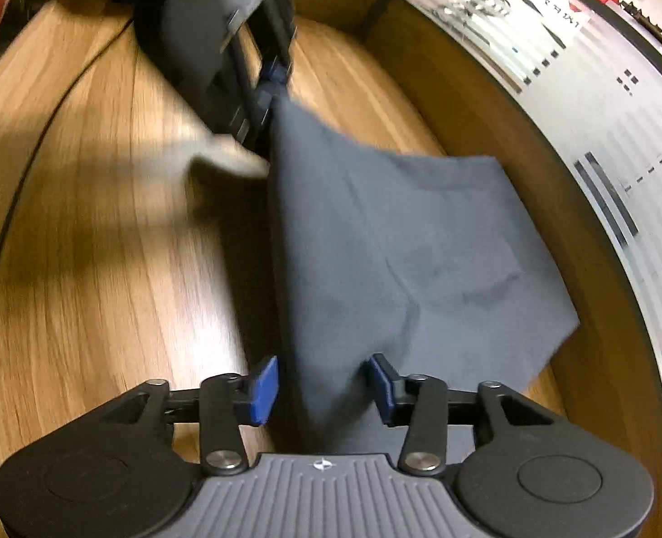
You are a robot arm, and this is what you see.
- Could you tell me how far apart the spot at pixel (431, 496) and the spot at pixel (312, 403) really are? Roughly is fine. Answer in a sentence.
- Taking depth into account, the spot at pixel (431, 496) and the spot at pixel (312, 403) are 4 inches apart.
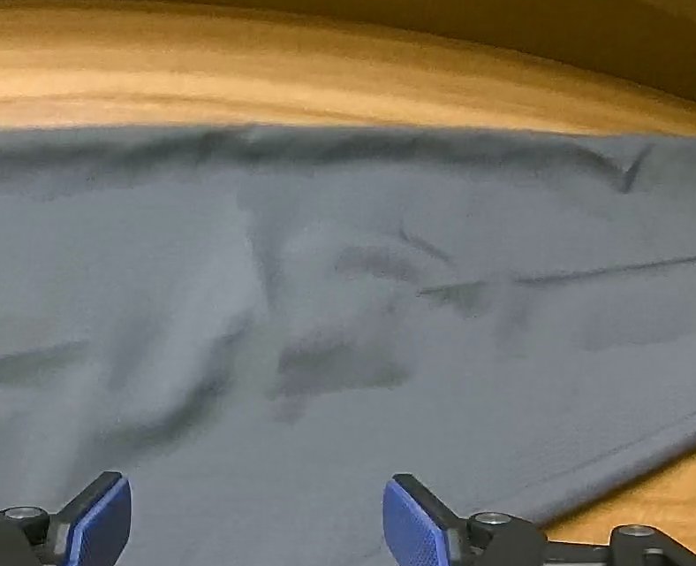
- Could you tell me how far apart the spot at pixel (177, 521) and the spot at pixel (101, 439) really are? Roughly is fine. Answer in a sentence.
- Taking depth into account, the spot at pixel (177, 521) and the spot at pixel (101, 439) are 2 inches apart.
